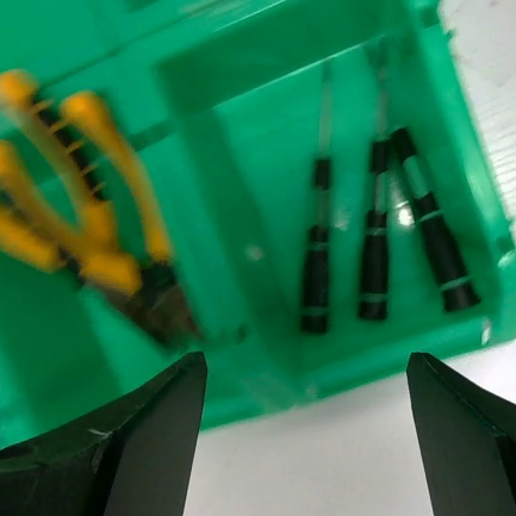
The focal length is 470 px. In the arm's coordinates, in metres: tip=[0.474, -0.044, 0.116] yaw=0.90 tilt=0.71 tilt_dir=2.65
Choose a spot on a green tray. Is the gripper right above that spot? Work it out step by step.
Green tray: at (209, 84)
Spot straight below the gripper: (339, 300)
Gap right in the image ≈ -0.061 m
Gap up in the image ≈ 0.112 m
Image right, in the arm's axes = (cos(yaw), sin(yaw)) = (cos(0.90), sin(0.90)) = (0.622, 0.783)
Image up, in the arm's axes = (-sin(yaw), cos(yaw)) = (-0.783, 0.622)
Move = gap right × image right + gap up × image up = -0.061 × (0.622, 0.783) + 0.112 × (-0.783, 0.622) = (-0.126, 0.022) m
Goal = tip + move = (0.474, -0.044) + (-0.126, 0.022) = (0.348, -0.022) m
Length of the move = √((-0.126)² + 0.022²) = 0.128 m
Lined up (within 0.02 m)? 0.128 ≥ 0.02, so no
